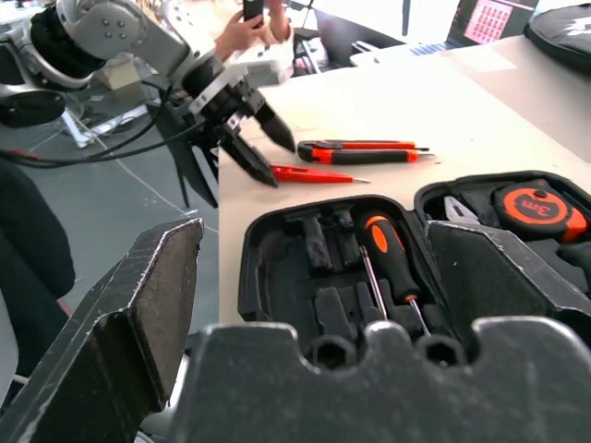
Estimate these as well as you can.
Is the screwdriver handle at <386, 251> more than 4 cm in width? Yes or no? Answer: no
